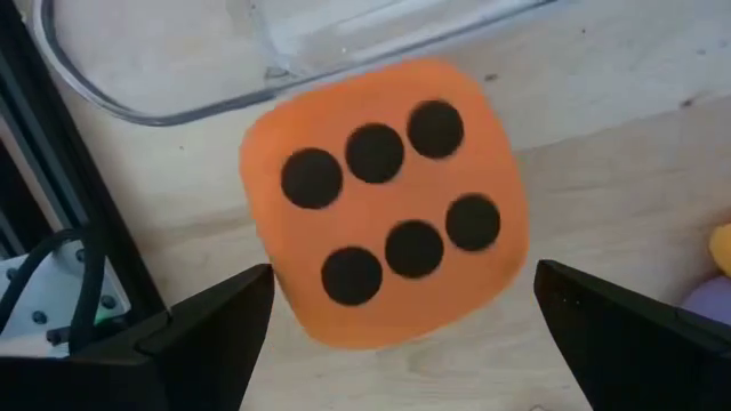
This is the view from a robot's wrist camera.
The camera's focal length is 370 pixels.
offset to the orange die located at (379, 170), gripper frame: left: 0.7 cm, then up: 3.0 cm, then forward: 0.5 cm
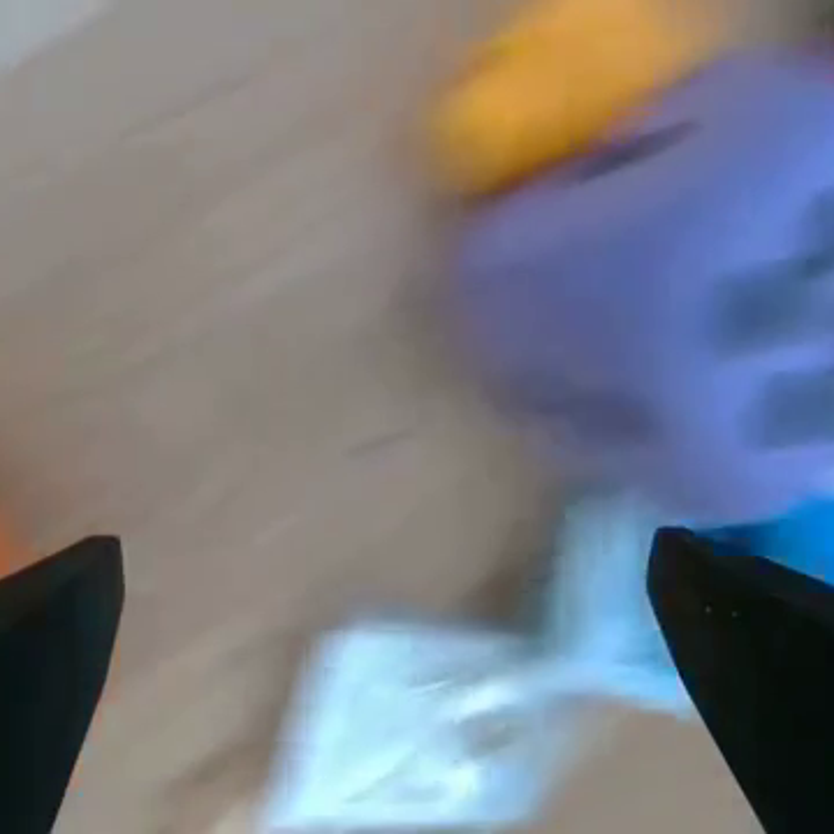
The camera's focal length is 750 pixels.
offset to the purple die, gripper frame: right: 5.9 cm, then up: 3.5 cm, then forward: 3.5 cm
